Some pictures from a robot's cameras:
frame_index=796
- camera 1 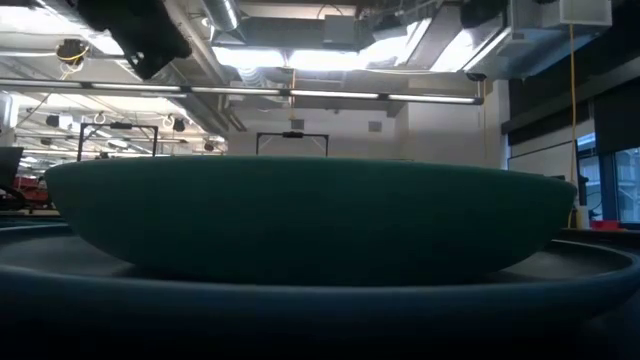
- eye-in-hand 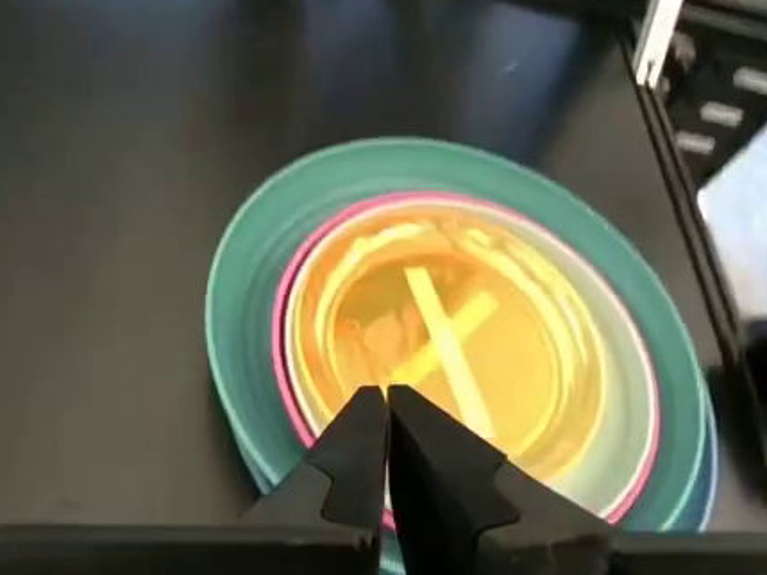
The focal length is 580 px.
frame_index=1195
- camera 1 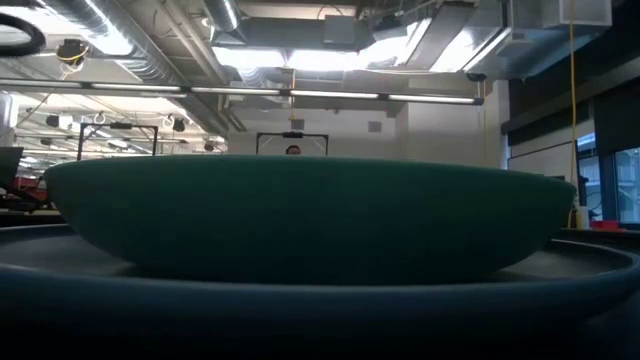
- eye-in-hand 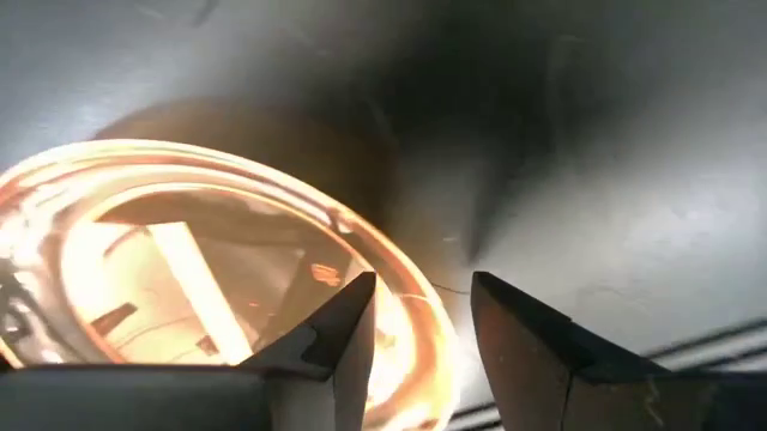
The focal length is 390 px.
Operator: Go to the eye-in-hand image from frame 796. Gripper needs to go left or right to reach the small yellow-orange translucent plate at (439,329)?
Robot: Right, that's it.
